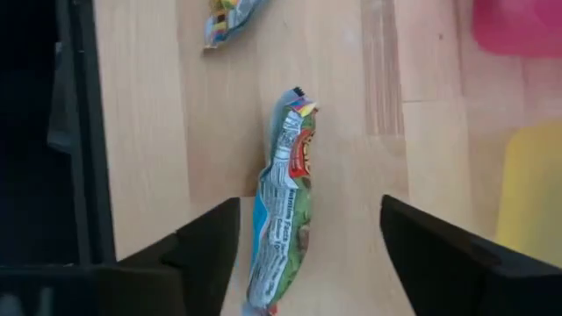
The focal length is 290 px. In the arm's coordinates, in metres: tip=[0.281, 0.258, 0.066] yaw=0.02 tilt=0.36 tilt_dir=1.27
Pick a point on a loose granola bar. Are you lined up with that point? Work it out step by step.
Loose granola bar: pixel (283, 211)
Where the gripper would land: (295, 195)
Offset right in the picture ≈ -0.007 m
Offset up in the picture ≈ -0.008 m
Picture right, in the arm's axes = (cos(yaw), sin(yaw)) = (cos(0.02), sin(0.02)) = (1.000, 0.020)
Picture up, in the arm's axes = (-sin(yaw), cos(yaw)) = (-0.020, 1.000)
Move = offset right · picture right + offset up · picture up = -0.007 · (1.000, 0.020) + (-0.008) · (-0.020, 1.000) = (-0.007, -0.008) m
Goal = tip + move = (0.281, 0.258) + (-0.007, -0.008) = (0.274, 0.250) m
Distance to move = √((-0.007)² + (-0.008)²) = 0.011 m
Lined up (within 0.02 m)? 0.011 < 0.02, so yes
